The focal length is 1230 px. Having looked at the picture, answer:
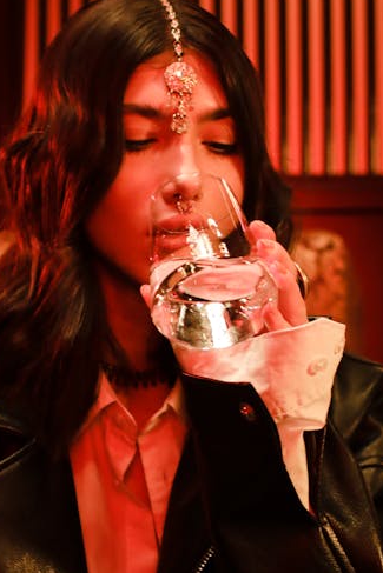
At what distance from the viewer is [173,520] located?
58.2 inches

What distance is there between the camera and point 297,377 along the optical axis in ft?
4.35

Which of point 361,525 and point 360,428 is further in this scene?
point 360,428

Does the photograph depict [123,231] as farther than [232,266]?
Yes

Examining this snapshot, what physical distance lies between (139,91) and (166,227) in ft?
1.14

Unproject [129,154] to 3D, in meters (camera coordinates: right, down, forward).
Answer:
(-0.08, -0.17, 1.58)

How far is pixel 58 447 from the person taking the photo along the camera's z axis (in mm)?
1505

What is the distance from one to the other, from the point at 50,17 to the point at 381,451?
4.65ft

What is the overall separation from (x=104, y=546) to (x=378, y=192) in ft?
3.84

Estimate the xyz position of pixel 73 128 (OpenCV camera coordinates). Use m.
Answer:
(-0.15, -0.20, 1.58)

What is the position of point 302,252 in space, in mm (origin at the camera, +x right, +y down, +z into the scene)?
(185, -57, 2050)

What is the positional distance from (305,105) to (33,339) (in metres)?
1.23

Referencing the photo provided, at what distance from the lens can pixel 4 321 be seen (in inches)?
63.8

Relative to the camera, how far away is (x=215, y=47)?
1.65 meters

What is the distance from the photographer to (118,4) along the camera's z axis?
167 centimetres

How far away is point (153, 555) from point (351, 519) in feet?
0.94

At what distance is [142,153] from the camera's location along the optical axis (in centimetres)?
158

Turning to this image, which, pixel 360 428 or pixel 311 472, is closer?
pixel 311 472

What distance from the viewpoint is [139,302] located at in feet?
5.54

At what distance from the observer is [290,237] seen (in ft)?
5.72

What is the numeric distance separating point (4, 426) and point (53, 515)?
0.41ft
